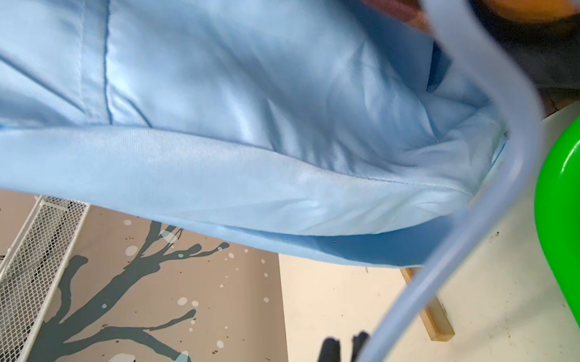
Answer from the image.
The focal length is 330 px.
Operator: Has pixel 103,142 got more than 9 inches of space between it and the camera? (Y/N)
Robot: N
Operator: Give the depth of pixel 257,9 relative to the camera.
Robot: 5.8 inches
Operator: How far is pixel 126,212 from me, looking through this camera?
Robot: 4.8 inches
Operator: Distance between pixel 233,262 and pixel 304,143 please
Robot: 22.3 inches
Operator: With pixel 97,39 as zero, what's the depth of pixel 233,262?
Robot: 22.2 inches
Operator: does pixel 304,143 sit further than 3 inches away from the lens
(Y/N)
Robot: Y
